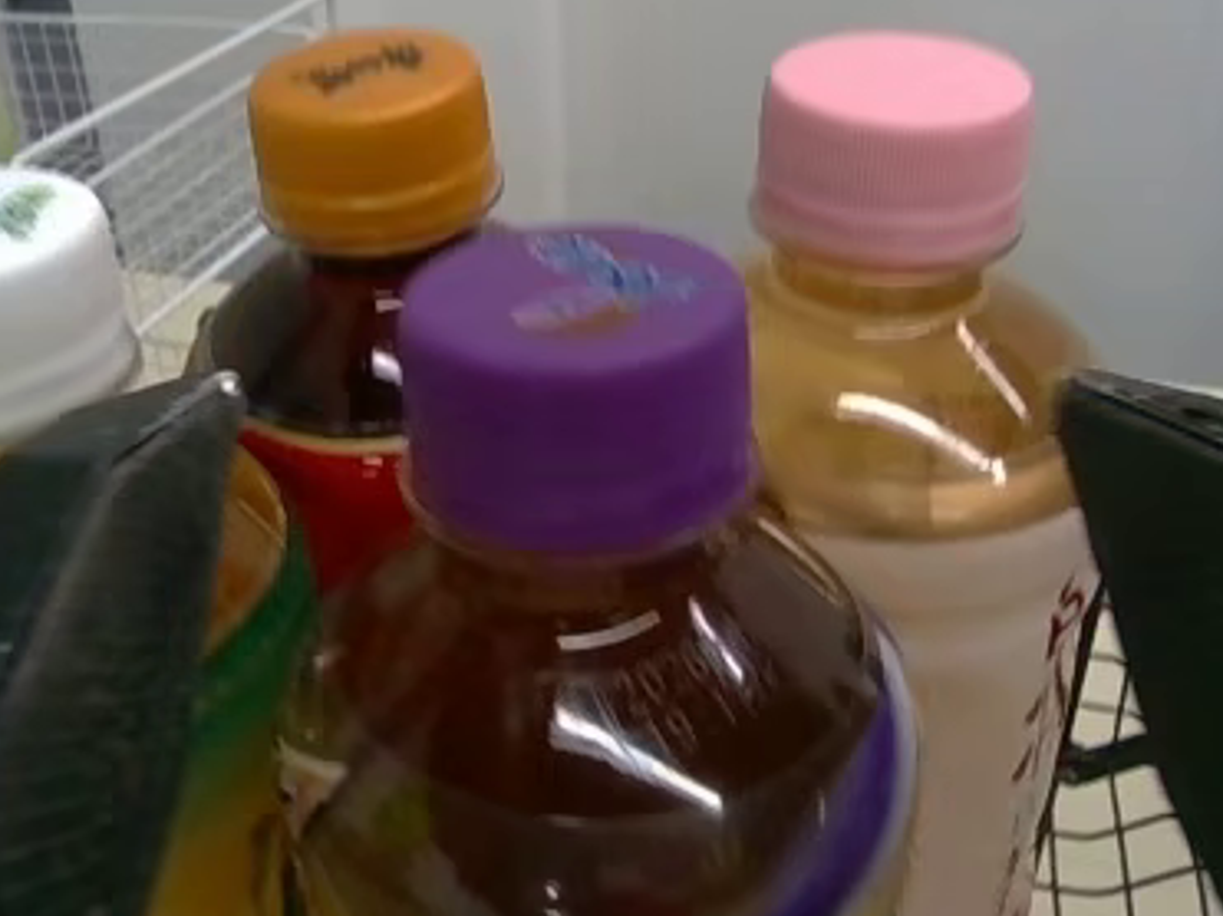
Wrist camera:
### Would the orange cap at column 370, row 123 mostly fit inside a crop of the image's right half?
no

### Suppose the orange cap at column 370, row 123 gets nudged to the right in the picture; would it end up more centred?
yes

